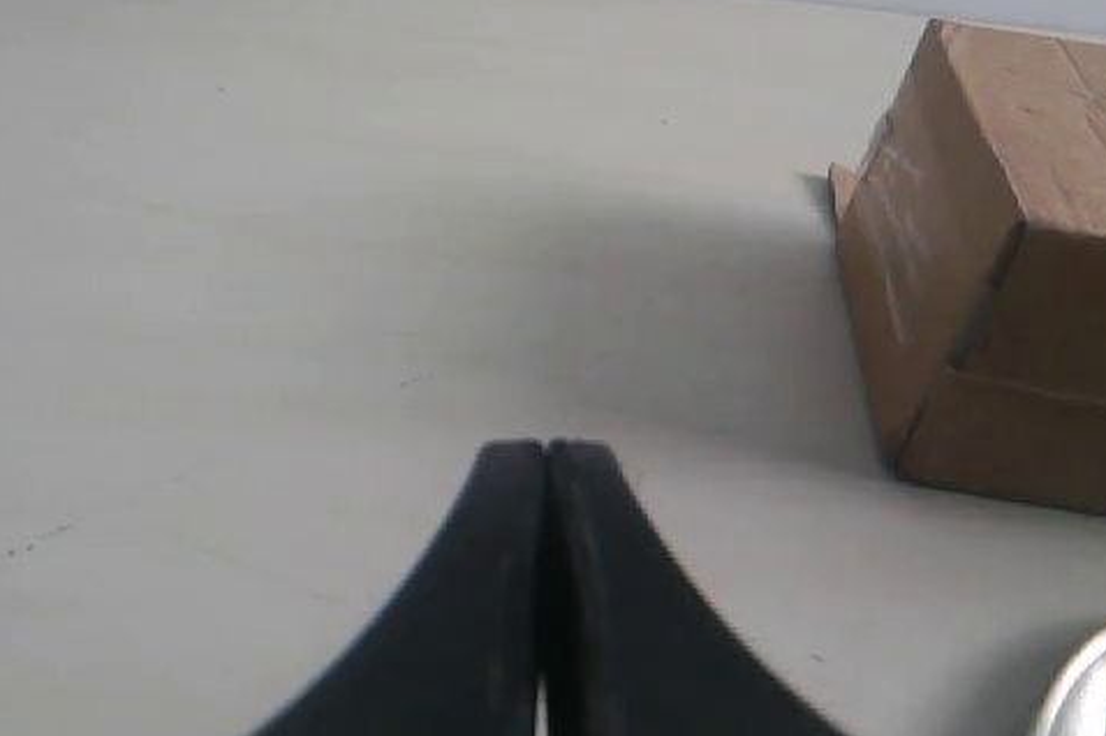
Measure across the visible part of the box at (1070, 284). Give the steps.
True size: about 16.1 cm
Opposite edges: (1038, 503), (1105, 47)
Size in the image = sqrt((1105 - 1038)^2 + (503 - 47)^2) = 461 px
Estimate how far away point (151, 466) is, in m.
0.338
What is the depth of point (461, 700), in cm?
7.1
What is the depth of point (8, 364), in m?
0.365
